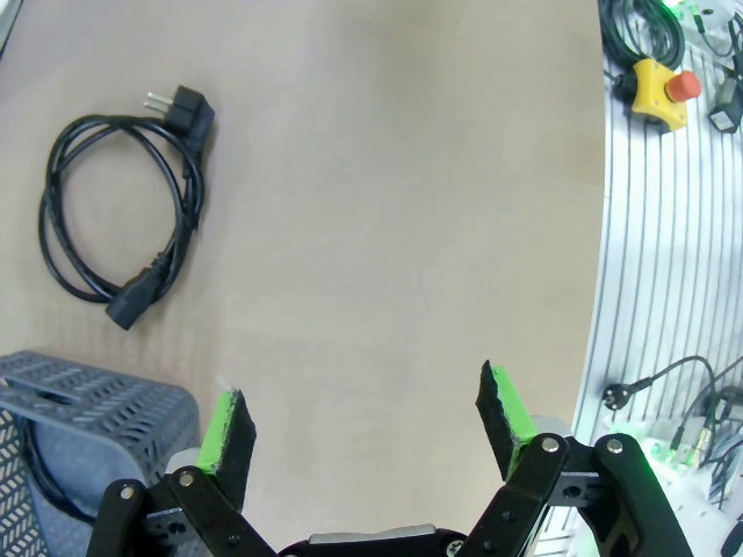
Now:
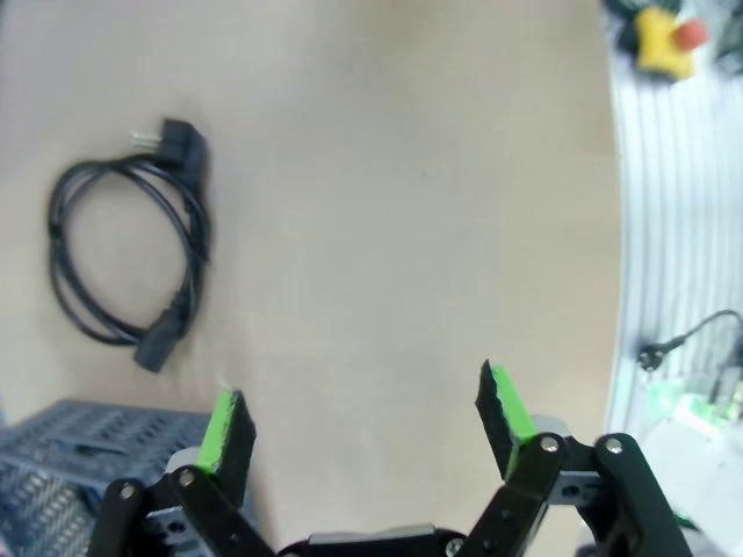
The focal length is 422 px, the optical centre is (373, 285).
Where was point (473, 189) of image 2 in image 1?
[459, 196]
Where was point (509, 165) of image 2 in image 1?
[496, 178]
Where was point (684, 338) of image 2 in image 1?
[651, 380]
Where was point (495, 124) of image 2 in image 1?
[488, 139]
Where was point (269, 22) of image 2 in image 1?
[292, 16]
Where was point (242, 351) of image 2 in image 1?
[213, 323]
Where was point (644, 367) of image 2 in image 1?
[609, 405]
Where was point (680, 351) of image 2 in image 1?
[646, 393]
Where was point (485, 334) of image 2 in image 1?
[456, 339]
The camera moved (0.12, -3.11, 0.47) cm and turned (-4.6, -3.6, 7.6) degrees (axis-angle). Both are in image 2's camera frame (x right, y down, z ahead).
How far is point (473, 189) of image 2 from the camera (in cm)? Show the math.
Same point in image 1: (459, 196)
Lens distortion: small
Corrected for the turn = (459, 196) rotated by (4.6, 3.6, -7.6) degrees = (474, 146)
Shift in y = 146 - 189 = -43 px
Pixels from centre = 146 - 285 = -139 px
Depth = (focal length * move down - pixels from centre * move ahead) / shift = (422 * (-3.11) - (-139) * 0.47) / (-43) = (-1312.42 - (-65.33)) / (-43) = -1247.09 / (-43) = 29.0 cm
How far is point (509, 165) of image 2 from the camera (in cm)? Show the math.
Same point in image 1: (496, 178)
Lens distortion: too large to triangulate
Depth ~ 28.9 cm
